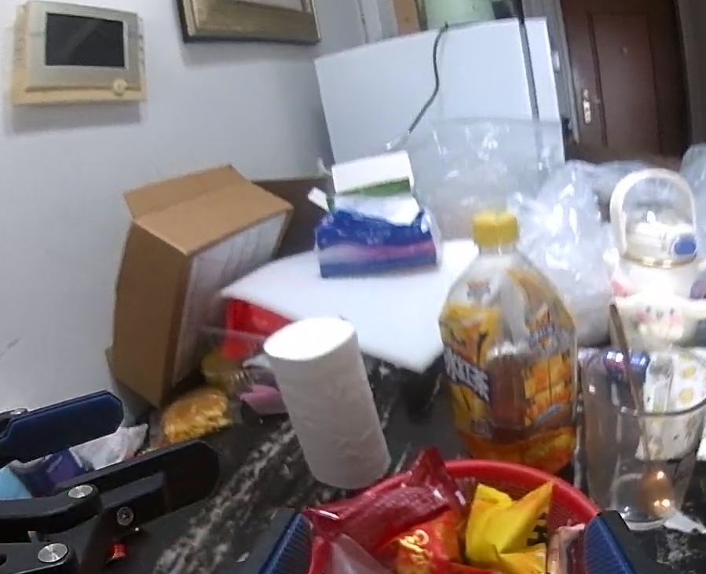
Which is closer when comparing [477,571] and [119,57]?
[477,571]

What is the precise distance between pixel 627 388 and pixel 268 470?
1.073 ft

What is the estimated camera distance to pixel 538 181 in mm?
595

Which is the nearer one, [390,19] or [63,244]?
[63,244]

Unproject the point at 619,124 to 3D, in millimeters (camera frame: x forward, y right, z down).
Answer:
(3190, 1940, -1359)

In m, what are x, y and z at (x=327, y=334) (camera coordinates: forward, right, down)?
(0.368, -0.019, 0.036)

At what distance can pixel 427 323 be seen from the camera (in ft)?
1.498

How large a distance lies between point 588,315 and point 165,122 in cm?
69.6

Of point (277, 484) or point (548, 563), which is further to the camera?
point (277, 484)

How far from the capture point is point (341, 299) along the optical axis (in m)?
0.523

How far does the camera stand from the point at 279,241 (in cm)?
70.3

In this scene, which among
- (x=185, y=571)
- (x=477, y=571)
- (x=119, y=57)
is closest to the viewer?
(x=477, y=571)

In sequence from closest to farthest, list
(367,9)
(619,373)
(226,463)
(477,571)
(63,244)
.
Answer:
(477,571) < (619,373) < (226,463) < (63,244) < (367,9)

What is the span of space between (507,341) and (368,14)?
1.575 m

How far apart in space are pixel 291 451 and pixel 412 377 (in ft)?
0.522

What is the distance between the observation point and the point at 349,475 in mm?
377

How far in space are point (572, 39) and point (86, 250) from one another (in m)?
3.709

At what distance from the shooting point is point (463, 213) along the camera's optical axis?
0.645m

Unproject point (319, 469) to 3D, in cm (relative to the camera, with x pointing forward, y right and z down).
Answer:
(39.2, -3.2, 15.3)

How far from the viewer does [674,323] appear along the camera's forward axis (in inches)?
14.62

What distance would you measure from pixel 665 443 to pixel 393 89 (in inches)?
36.29

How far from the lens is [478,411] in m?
0.326

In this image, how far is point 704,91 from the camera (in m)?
2.547
